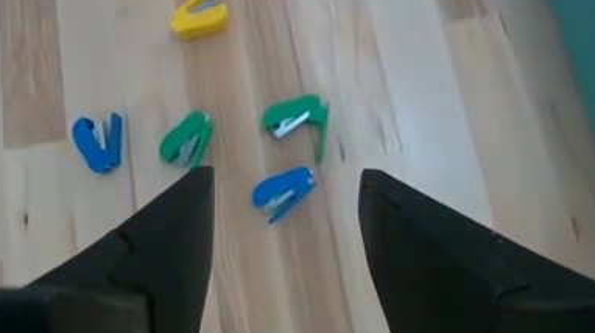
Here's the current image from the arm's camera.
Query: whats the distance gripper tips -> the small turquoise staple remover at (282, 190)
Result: approx. 201 mm
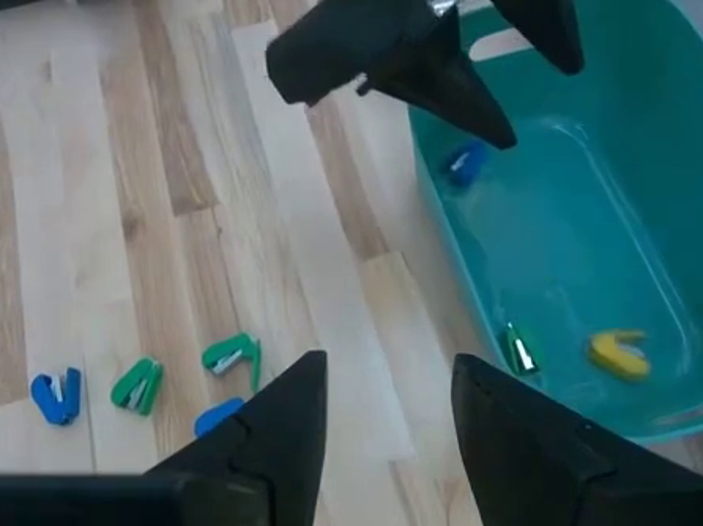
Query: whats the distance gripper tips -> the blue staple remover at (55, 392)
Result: approx. 342 mm
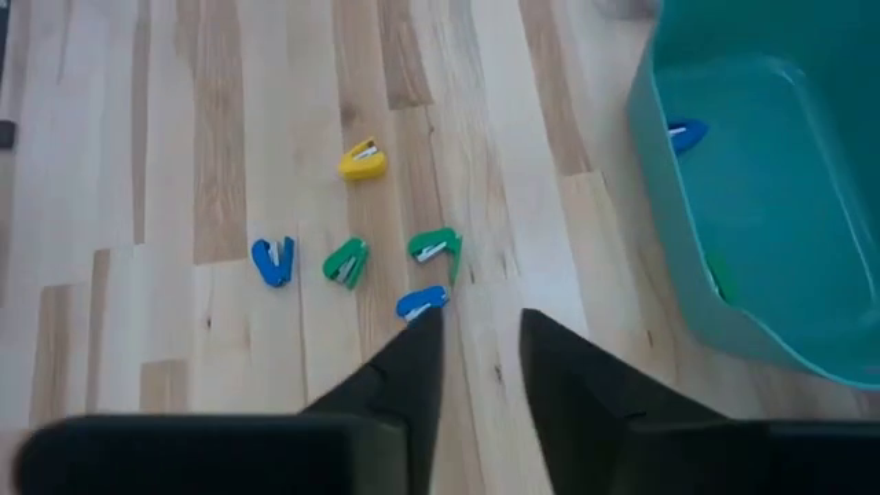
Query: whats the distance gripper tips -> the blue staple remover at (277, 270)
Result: approx. 276 mm
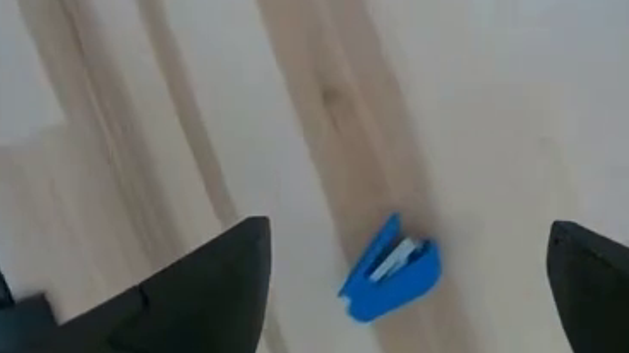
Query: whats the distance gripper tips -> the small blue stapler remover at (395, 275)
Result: approx. 99 mm
